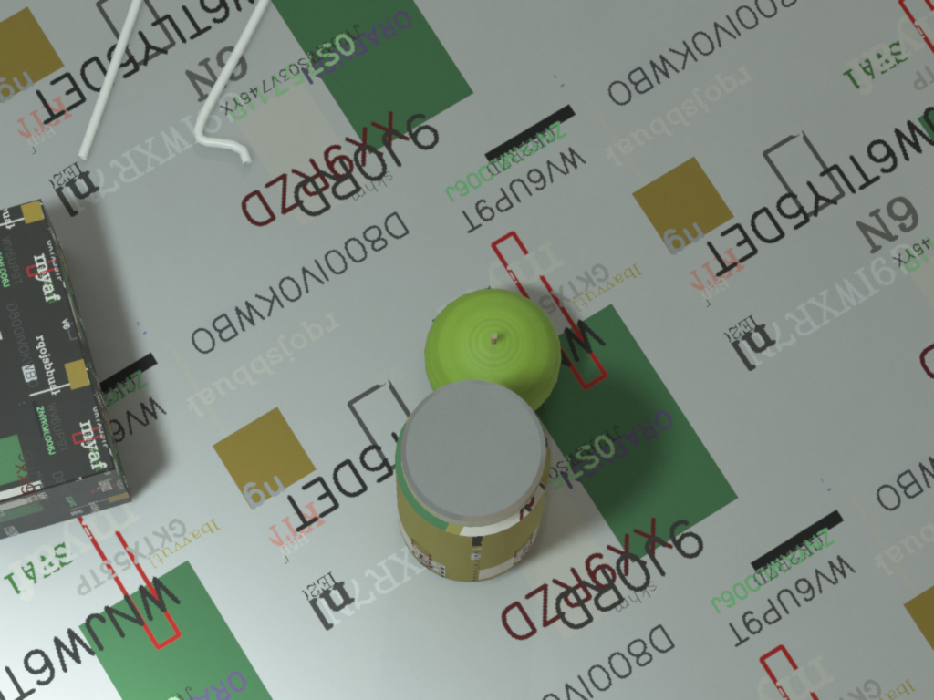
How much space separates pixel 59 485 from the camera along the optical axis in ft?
4.244

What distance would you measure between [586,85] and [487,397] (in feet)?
0.759

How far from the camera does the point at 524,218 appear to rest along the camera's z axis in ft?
4.591

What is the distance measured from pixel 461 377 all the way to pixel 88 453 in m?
0.162

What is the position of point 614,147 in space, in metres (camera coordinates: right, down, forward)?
(0.067, -0.092, 1.408)

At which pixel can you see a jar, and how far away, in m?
[471, 480], 1.228 m

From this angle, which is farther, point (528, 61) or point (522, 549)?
point (528, 61)

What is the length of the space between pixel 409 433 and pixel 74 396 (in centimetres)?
15.8

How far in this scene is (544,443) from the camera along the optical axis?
1.233 meters

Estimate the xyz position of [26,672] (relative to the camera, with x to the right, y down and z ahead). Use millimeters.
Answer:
(-191, 140, 1349)

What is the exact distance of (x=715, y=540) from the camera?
4.482 ft

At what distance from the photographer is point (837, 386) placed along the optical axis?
1.383 m

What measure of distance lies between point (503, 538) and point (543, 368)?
4.04 inches

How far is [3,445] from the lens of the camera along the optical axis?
4.253ft

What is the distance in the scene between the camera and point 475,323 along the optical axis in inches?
52.46

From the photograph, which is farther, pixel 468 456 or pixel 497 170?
pixel 497 170

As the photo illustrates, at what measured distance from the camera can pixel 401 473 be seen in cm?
124.6

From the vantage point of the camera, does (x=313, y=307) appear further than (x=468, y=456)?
Yes
